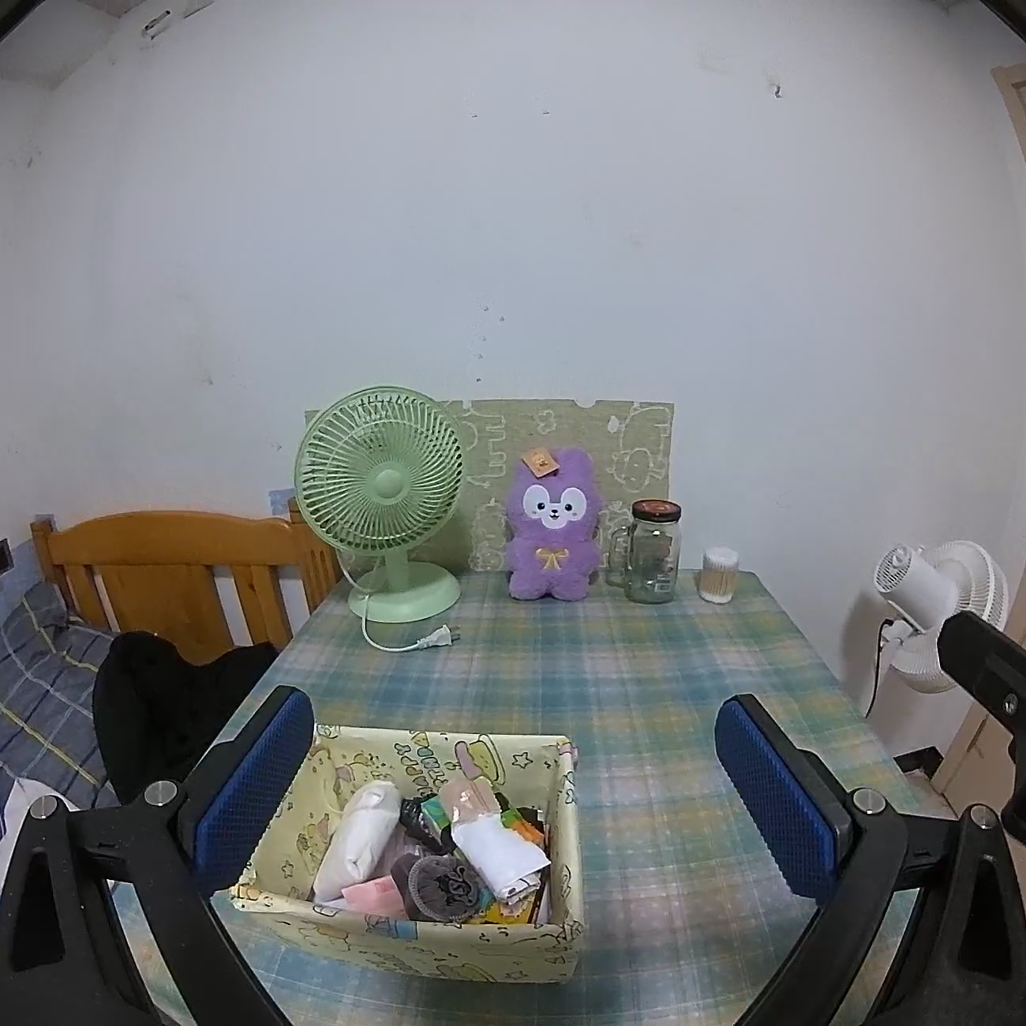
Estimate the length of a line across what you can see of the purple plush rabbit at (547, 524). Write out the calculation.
Actual span ~ 12.6 cm
Edge pixels: (510, 524), (596, 524)
Span in pixels = 596 - 510 = 86 px
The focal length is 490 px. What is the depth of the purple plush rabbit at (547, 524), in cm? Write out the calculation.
Depth = focal length * actual span / span in pixels = 490 * 12.6 / 86 = 71.8 cm
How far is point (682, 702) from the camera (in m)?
0.486
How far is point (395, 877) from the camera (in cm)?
24.9
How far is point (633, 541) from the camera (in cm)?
68.0
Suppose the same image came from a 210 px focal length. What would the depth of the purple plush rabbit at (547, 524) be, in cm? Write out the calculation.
Depth = focal length * actual span / span in pixels = 210 * 12.6 / 86 = 30.8 cm
